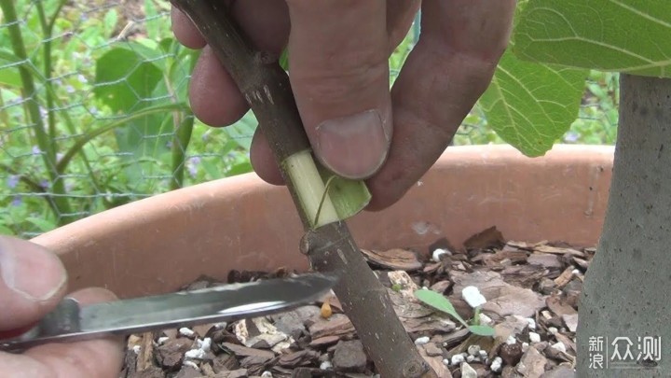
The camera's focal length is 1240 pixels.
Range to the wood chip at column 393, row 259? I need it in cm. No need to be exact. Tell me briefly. Approximately 50 cm.
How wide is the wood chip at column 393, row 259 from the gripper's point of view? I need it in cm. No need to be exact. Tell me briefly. It's about 1 cm across.
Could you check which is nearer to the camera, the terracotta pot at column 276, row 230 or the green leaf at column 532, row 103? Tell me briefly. It looks like the green leaf is nearer.
